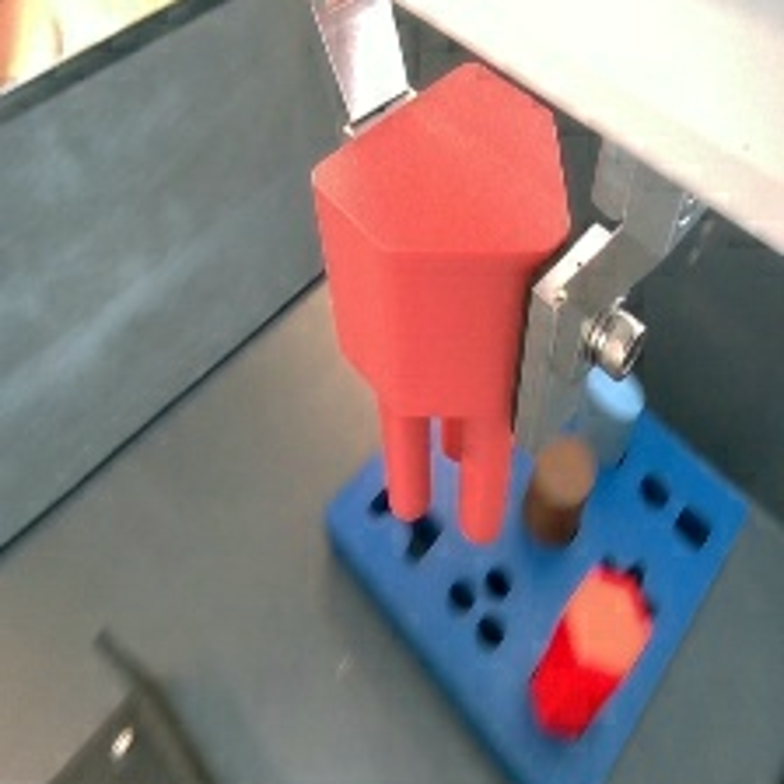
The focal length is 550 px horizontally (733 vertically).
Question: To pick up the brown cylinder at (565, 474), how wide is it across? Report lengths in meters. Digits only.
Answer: 0.037

